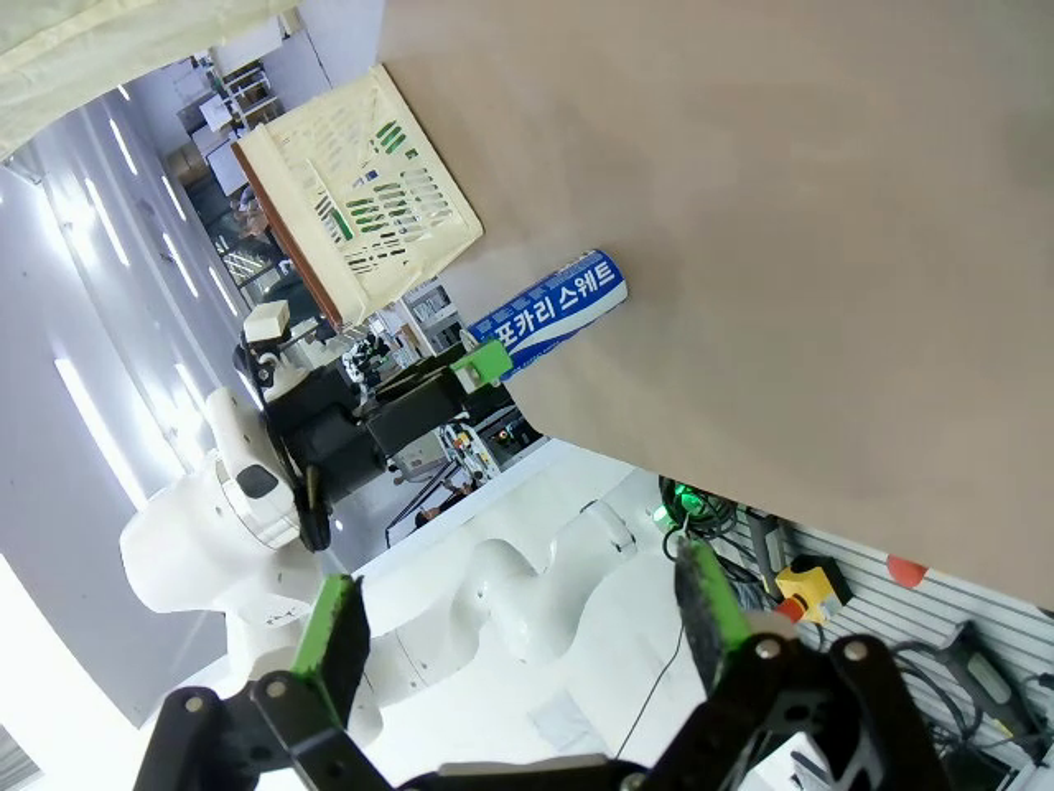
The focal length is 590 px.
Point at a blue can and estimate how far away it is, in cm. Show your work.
Position in the image: (580, 292)
Edge pixels: (533, 285), (568, 337)
Span in the image = √((568 − 533)² + (337 − 285)²) = 63 px
Physical span ≈ 4.9 cm
Distance = focal length × physical span ÷ span in the image = 590 × 4.9 ÷ 63 = 45.9 cm
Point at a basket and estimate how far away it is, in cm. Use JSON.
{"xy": [359, 198], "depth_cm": 63.0}
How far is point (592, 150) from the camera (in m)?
0.40
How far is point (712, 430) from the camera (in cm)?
49.0
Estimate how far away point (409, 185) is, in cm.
64.9
